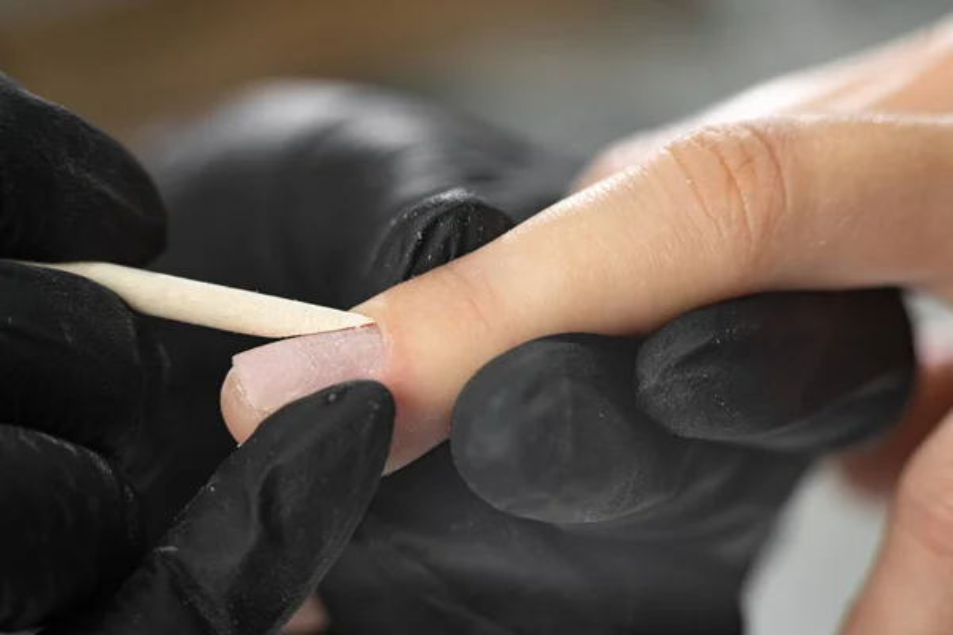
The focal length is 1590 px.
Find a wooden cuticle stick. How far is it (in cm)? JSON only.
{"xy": [212, 304], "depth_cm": 16.5}
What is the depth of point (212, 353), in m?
0.200
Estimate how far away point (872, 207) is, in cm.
17.5
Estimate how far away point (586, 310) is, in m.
0.167
